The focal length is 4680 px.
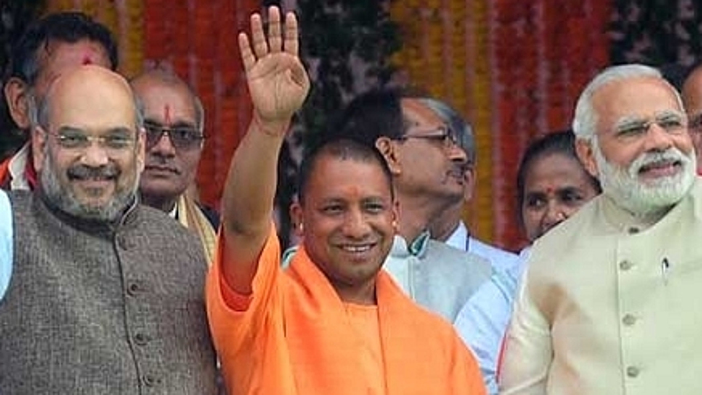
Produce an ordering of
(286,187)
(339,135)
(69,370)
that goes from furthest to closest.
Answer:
(286,187) → (339,135) → (69,370)

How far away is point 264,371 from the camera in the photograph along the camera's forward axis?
10.2 meters

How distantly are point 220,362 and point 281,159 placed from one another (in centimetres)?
591

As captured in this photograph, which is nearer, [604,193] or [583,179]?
[604,193]

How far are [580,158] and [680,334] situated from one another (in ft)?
3.19

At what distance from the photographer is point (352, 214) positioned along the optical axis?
1067 cm

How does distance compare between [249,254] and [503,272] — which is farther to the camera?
[503,272]

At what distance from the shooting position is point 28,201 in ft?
33.9

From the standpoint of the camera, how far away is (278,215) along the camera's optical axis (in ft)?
53.3

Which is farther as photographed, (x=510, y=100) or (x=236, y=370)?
(x=510, y=100)

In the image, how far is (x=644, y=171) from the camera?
10.6 metres

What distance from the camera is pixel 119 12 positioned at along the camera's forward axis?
16.9 meters

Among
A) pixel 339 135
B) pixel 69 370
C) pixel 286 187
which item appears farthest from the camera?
pixel 286 187

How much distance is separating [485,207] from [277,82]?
22.7ft

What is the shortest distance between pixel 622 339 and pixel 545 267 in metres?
0.46

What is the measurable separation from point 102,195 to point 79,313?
1.06ft

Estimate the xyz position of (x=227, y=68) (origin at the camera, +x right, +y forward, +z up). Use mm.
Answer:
(-445, 16850, 465)

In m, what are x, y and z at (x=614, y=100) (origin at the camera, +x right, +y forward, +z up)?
(0.61, 10.84, 0.23)

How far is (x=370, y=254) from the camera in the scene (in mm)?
10632

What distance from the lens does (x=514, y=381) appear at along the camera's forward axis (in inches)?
422

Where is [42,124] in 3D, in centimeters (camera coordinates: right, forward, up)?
(-68, 1037, 16)

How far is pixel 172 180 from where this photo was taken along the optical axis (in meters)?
11.9

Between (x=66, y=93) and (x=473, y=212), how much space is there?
6653 mm
